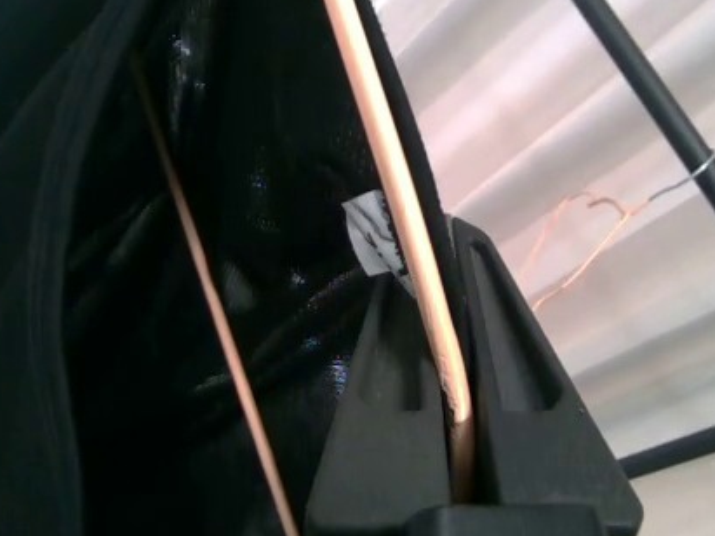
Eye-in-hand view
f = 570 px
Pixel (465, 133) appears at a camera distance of 122 cm.
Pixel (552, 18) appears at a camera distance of 105 cm.
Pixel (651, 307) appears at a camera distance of 99 cm.
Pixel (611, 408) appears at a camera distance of 106 cm.
